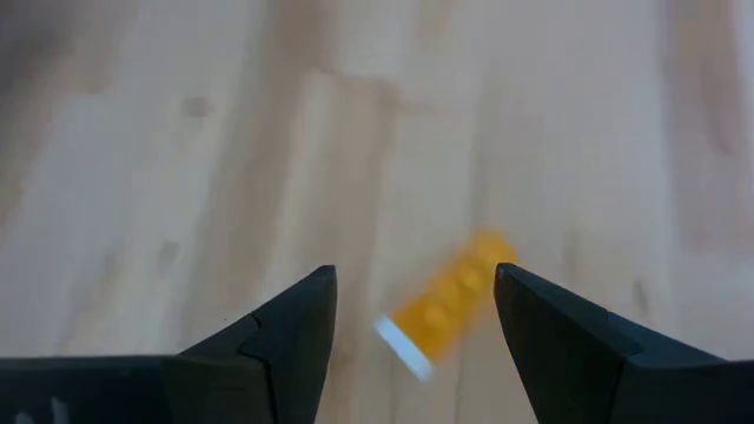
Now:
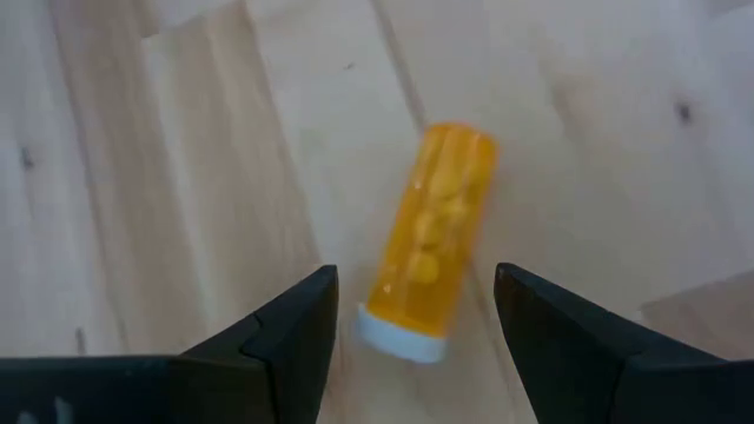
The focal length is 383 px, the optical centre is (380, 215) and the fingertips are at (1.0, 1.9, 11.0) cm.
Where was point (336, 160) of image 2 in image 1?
[406, 220]
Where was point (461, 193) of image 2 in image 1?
[480, 280]
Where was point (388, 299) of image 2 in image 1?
[407, 320]
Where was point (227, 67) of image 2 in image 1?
[367, 121]
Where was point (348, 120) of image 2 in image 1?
[426, 198]
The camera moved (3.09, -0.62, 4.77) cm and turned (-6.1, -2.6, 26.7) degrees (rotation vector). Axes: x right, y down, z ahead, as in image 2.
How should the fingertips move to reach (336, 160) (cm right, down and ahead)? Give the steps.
Match in image 1: (406, 220)
Lens distortion: small
Corrected for the turn = (406, 220) rotated by (6.1, 2.6, -26.7) degrees = (413, 164)
Shift in x = 413 - 336 = 77 px
Pixels from centre = 413 - 380 = 33 px
Depth = (focal length * move right - pixels from centre * move ahead) / shift = (383 * 3.09 - 33 * 4.77) / 77 = (1183.47 - 157.41) / 77 = 1026.06 / 77 = 13.3 cm
Right of the camera = (x - centre x) * depth / focal length = (336 - 380) * 13.3 / 383 = -1.5 cm
Down from the camera = (y - centre y) * depth / focal length = (160 - 215) * 13.3 / 383 = -1.9 cm
From the fingertips = (right, down, depth) - fingertips = (-1.5, -1.9, 13.3) - (1.0, 1.9, 11.0) = (-2.5, -3.8, 2.3) cm
Would closing now pinch that exact spot? no
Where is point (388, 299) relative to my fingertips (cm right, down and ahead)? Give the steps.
Match in image 1: (407, 320)
Lens distortion: small
Corrected for the turn = (407, 320) rotated by (6.1, 2.6, -26.7) degrees = (458, 252)
Shift in x = 458 - 388 = 70 px
Pixels from centre = 458 - 380 = 78 px
Depth = (focal length * move right - pixels from centre * move ahead) / shift = (383 * 3.09 - 78 * 4.77) / 70 = (1183.47 - 372.06) / 70 = 811.41 / 70 = 11.6 cm
Right of the camera = (x - centre x) * depth / focal length = (388 - 380) * 11.6 / 383 = 0.2 cm
Down from the camera = (y - centre y) * depth / focal length = (299 - 215) * 11.6 / 383 = 2.5 cm
From the fingertips = (right, down, depth) - fingertips = (0.2, 2.5, 11.6) - (1.0, 1.9, 11.0) = (-0.8, 0.6, 0.6) cm
Would closing now pinch that exact spot? yes
